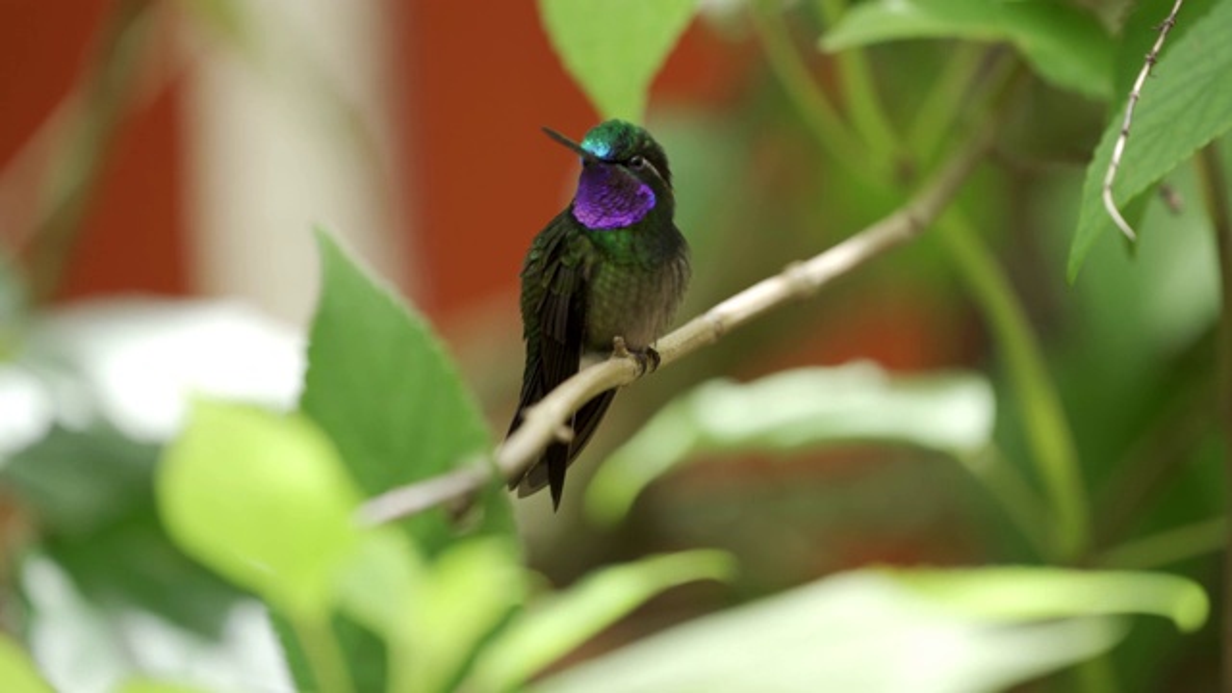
> For my lab report, what is the width of the hummingbird seen at 597,278? Roughly is fine.
About 3 cm
> how far away is the hummingbird seen at 597,278 from the branch seen at 684,343
Roughly is fine.
About 4 cm
> What distance separates the branch seen at 684,343 from the camera? Roughly is fine.
About 46 cm
